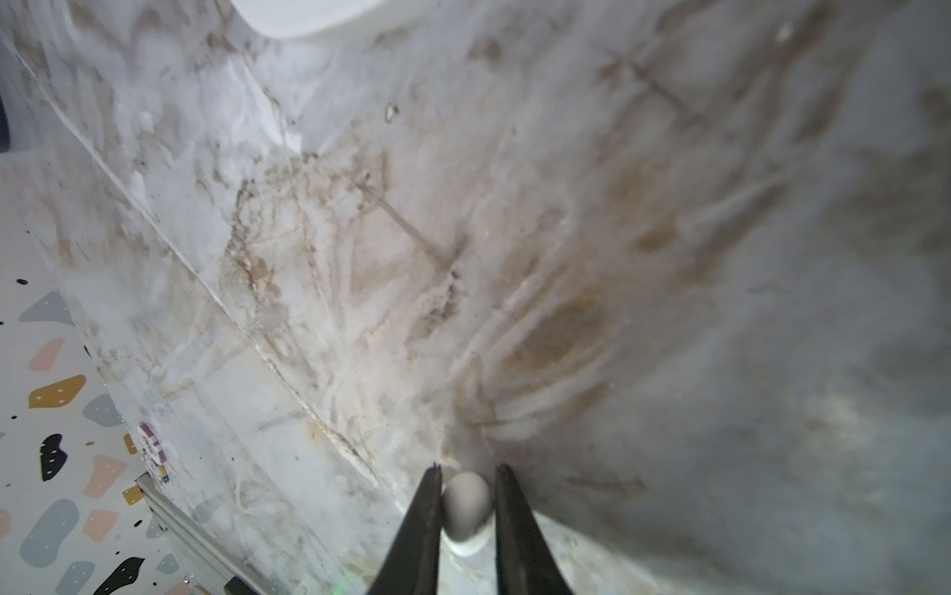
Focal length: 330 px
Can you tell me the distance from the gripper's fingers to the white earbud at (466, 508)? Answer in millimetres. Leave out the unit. 5
